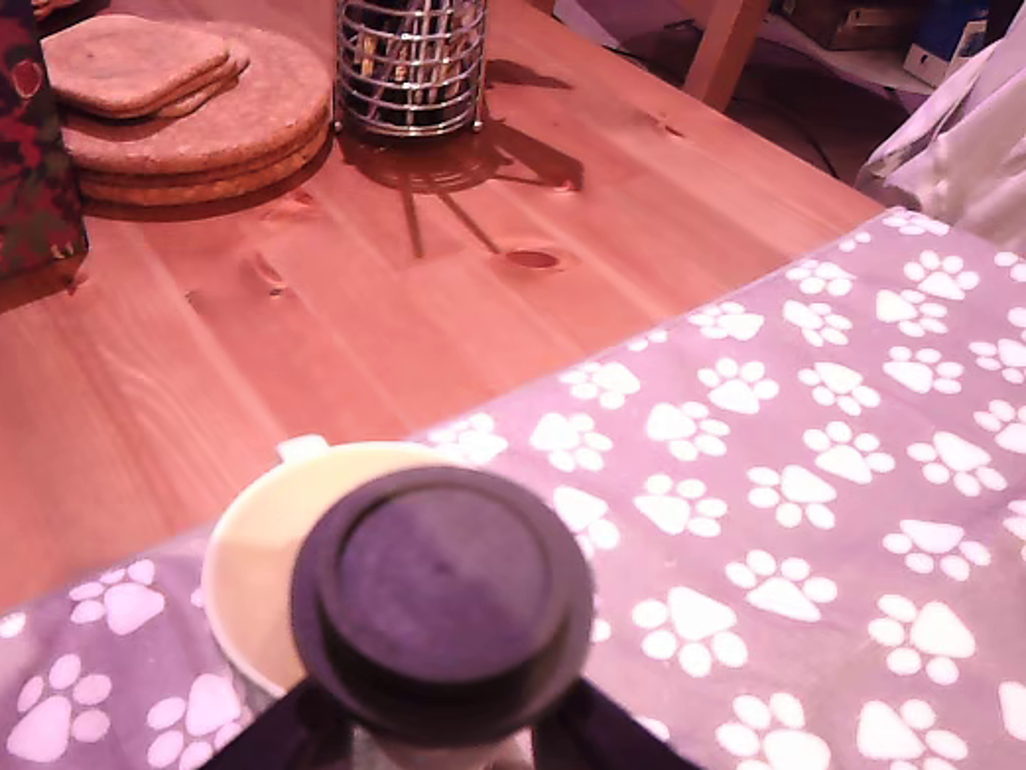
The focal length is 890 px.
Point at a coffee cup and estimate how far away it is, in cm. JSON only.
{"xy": [258, 574], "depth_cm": 22.6}
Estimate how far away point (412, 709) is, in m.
0.096
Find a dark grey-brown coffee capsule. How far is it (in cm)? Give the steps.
Pixel: (440, 593)
Endpoints: (339, 502), (547, 709)
Apparent span = √((547 - 339)² + (709 - 502)²) = 293 px
Physical span ≈ 3.4 cm
Distance = focal length · physical span / apparent span = 890 · 3.4 / 293 = 10.3 cm
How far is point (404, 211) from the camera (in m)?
0.475
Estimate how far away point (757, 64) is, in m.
2.491
